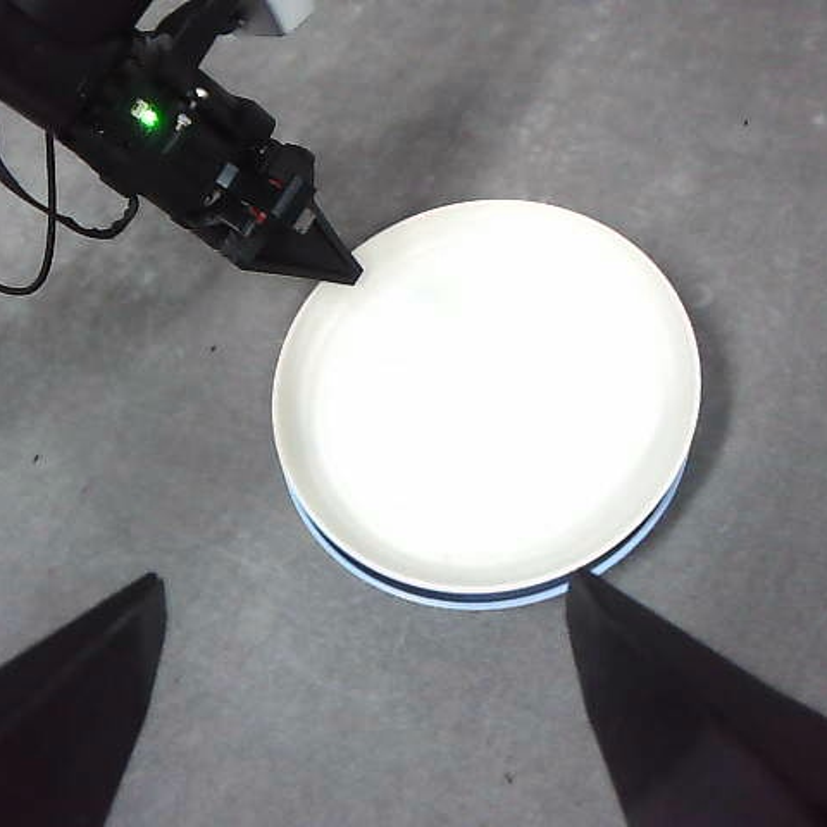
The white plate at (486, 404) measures 20.6 cm across.
